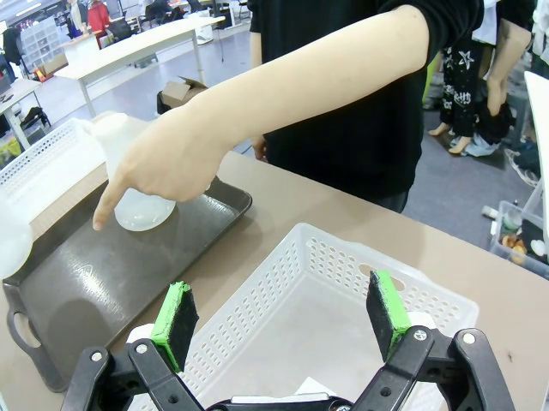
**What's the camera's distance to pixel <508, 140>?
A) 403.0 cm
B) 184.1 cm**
B

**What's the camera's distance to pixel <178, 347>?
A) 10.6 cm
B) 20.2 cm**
A

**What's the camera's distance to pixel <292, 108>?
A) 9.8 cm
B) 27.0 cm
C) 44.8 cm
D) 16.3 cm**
B

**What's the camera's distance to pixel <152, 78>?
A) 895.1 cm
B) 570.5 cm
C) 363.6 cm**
C

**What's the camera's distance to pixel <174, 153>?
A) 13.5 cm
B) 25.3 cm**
B

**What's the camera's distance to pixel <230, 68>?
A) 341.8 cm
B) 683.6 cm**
A

